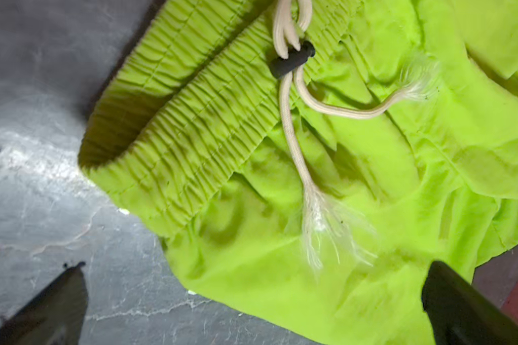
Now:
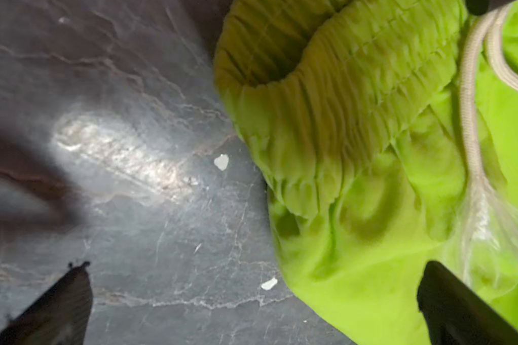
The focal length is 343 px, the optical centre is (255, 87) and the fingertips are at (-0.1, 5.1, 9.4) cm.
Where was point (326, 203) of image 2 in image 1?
[181, 225]
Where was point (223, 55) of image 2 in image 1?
[86, 145]
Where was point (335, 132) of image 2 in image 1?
[178, 177]
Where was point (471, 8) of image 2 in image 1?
[274, 73]
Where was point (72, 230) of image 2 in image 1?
[20, 275]
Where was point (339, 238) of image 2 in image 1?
[201, 246]
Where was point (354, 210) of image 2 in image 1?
[212, 225]
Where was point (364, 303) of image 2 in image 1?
[263, 291]
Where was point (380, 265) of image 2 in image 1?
[268, 260]
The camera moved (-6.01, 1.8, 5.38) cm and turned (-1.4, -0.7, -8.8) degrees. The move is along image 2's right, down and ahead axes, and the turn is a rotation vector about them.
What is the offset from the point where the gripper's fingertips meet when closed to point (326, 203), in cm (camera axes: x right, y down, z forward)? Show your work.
Same point in image 1: (181, 225)
Lens distortion: small
With the camera's turn undone = (181, 225) rotated by (1.4, 0.7, 8.8) degrees = (167, 203)
Shift in x = 167 - 326 = -159 px
Pixels from centre = 167 - 255 = -88 px
Depth = (focal length · move right - pixels from centre · move ahead) / shift = (343 · (-6.01) - (-88) · 5.38) / (-159) = (-2061.43 - (-473.44)) / (-159) = -1587.99 / (-159) = 10.0 cm
Right of the camera ≈ 2.1 cm
Down from the camera ≈ 3.2 cm
From the fingertips = (right, down, depth) - fingertips = (2.1, 3.2, 10.0) - (-0.1, 5.1, 9.4) = (2.2, -1.9, 0.6) cm
Between the fingers? maybe
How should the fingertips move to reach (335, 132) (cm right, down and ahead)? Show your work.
Same point in image 1: (178, 177)
Lens distortion: small
With the camera's turn undone = (178, 177) rotated by (1.4, 0.7, 8.8) degrees = (171, 156)
Shift in x = 171 - 335 = -164 px
Pixels from centre = 171 - 255 = -84 px
Depth = (focal length · move right - pixels from centre · move ahead) / shift = (343 · (-6.01) - (-84) · 5.38) / (-164) = (-2061.43 - (-451.92)) / (-164) = -1609.51 / (-164) = 9.8 cm
Right of the camera = (x - centre x) · depth / focal length = (335 - 255) · 9.8 / 343 = 2.3 cm
Down from the camera = (y - centre y) · depth / focal length = (132 - 87) · 9.8 / 343 = 1.3 cm
From the fingertips = (right, down, depth) - fingertips = (2.3, 1.3, 9.8) - (-0.1, 5.1, 9.4) = (2.4, -3.8, 0.4) cm
Between the fingers? no
